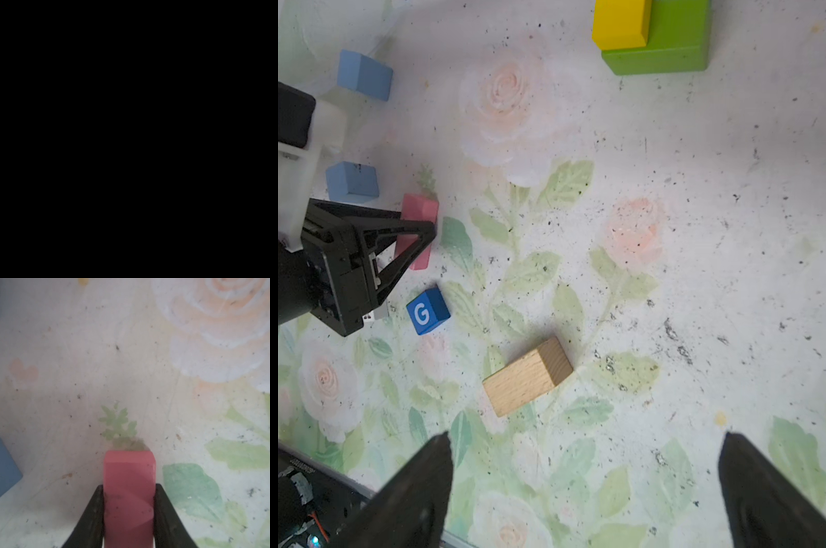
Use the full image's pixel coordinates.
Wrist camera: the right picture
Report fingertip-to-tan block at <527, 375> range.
16.5 cm
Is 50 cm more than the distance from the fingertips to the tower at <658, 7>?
Yes
